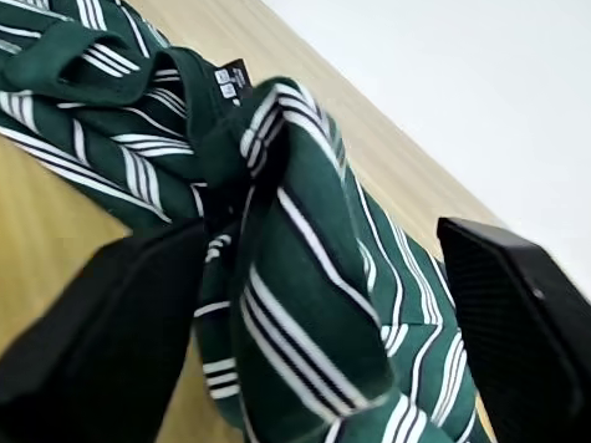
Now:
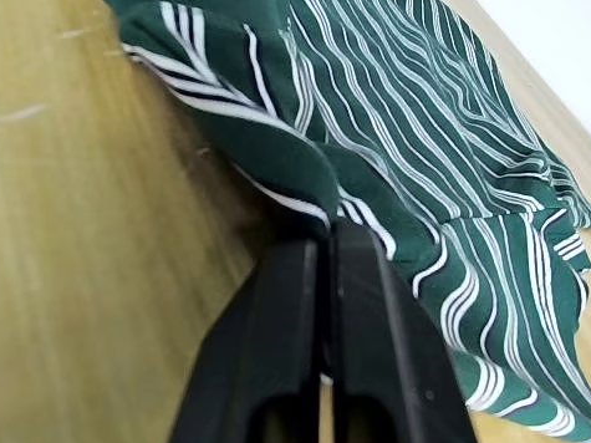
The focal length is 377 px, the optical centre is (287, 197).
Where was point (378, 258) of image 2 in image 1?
on the gripper
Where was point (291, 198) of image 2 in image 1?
moved
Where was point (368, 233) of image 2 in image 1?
on the gripper
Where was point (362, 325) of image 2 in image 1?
on the gripper
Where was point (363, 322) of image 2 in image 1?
on the gripper
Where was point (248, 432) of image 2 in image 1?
on the gripper
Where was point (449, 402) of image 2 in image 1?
on the gripper
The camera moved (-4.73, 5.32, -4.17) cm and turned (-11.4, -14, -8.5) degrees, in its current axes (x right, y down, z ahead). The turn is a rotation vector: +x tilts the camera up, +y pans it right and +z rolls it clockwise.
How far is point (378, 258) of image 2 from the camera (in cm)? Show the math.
In image 1: it moves with the camera, so can't triangulate
Estimated depth ~ 7.3 cm
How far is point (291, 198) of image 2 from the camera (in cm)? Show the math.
In image 1: it moved, so can't triangulate
Estimated depth ~ 8.8 cm
